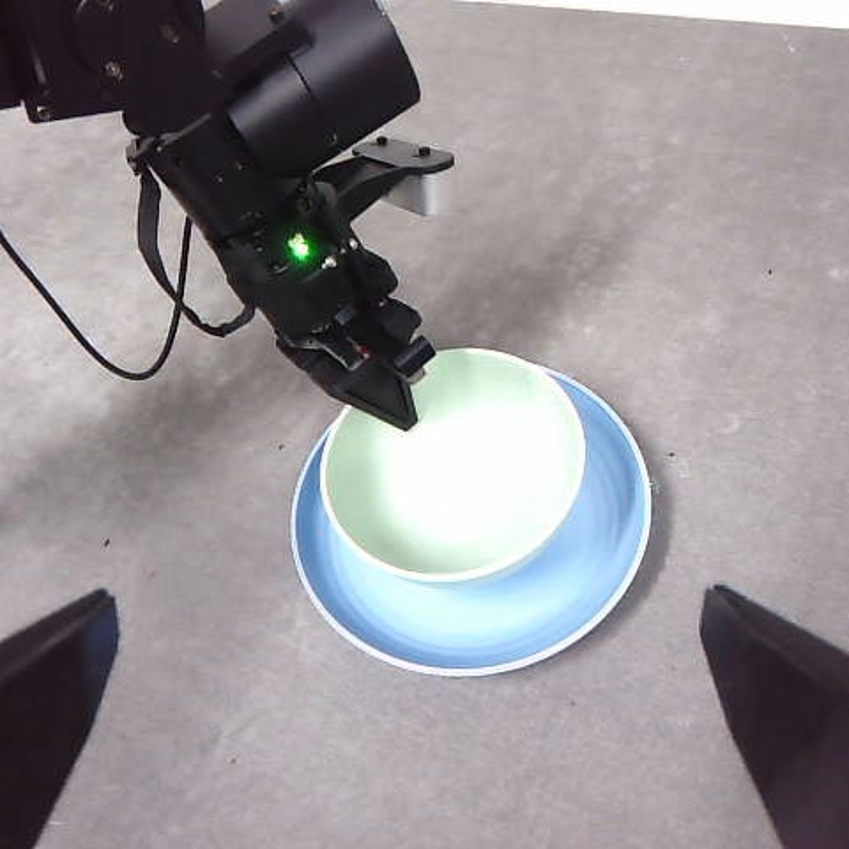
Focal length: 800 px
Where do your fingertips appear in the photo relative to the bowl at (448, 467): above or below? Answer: Below
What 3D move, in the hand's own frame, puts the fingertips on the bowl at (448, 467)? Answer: Right 2.3 centimetres, down 11.8 centimetres, forward 31.1 centimetres
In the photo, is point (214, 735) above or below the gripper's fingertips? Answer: Below
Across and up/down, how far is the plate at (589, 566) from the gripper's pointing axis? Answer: Right 9.7 centimetres, down 15.5 centimetres
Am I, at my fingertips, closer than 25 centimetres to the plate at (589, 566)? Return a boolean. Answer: False
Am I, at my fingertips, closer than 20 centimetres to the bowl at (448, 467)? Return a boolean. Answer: False
